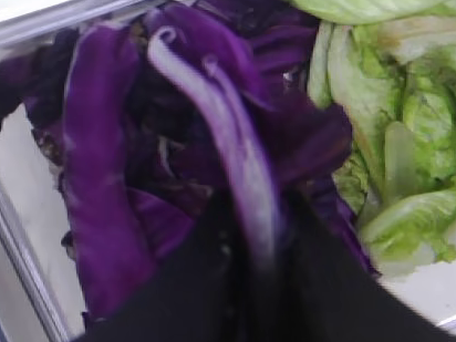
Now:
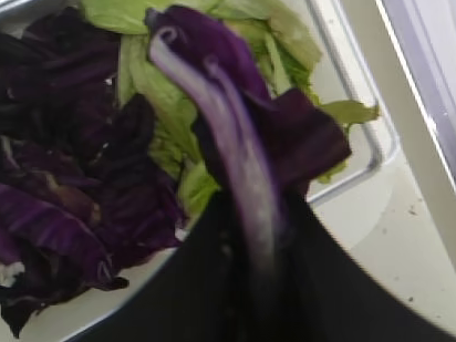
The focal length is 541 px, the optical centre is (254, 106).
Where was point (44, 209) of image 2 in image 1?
hidden
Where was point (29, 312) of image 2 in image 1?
out of view
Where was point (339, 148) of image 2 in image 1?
moved
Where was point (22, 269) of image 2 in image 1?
hidden
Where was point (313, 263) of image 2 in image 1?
on the gripper
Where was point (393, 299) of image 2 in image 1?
on the gripper
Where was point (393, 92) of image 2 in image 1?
out of view
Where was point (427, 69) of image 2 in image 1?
out of view
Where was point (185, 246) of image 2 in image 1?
on the gripper
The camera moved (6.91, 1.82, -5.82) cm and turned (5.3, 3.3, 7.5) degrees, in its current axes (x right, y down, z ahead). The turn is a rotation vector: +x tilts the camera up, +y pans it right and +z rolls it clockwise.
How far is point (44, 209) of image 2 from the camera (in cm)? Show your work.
In image 1: hidden, so can't triangulate
Depth by eye ~ 23.7 cm
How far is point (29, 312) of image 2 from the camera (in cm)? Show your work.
In image 1: out of view, so can't triangulate
Depth by eye ~ 23.9 cm
